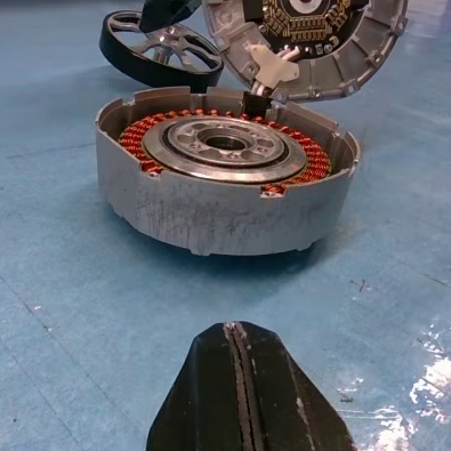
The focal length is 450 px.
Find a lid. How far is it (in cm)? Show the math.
Position in the image: (305, 50)
Opposite edges: (219, 50), (389, 50)
Size in pixels = 389 - 219 = 170 px
Actual size ≈ 7.3 cm
Distance = focal length · actual size / size in pixels = 450 · 7.3 / 170 = 19.3 cm
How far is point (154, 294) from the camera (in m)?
0.14
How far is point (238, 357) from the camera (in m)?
0.08
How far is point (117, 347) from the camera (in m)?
0.12
